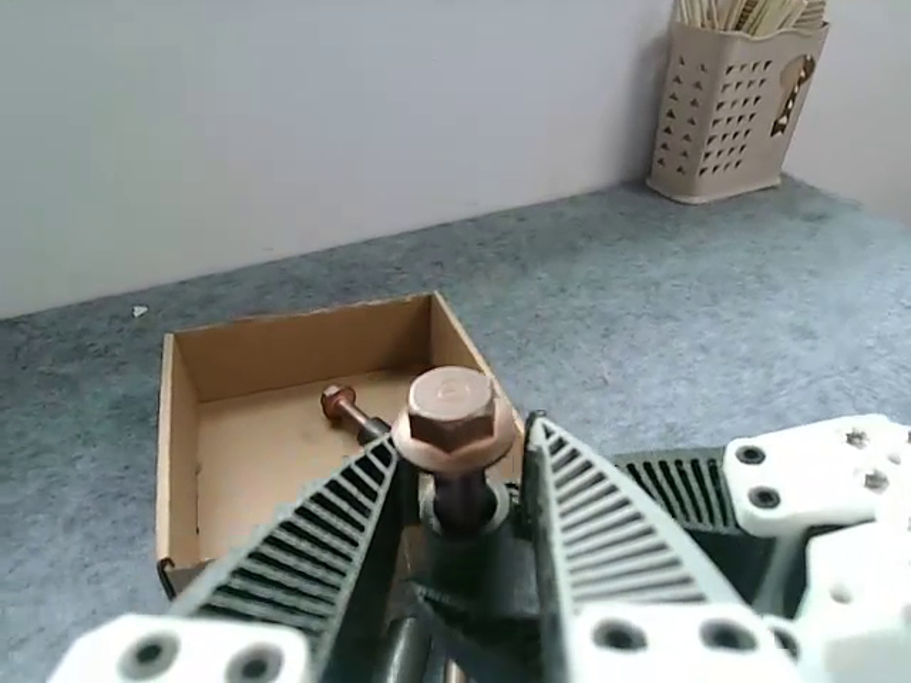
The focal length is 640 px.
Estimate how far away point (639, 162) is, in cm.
67.5
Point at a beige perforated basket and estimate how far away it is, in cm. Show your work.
Pixel: (728, 107)
Endpoints: (722, 197), (749, 37)
Apparent span = √((749 - 722)² + (197 - 37)²) = 162 px
Real span ≈ 15.2 cm
Distance from the camera = focal length × real span / apparent span = 640 × 15.2 / 162 = 60.0 cm
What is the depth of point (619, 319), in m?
0.46
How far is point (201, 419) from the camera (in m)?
0.36
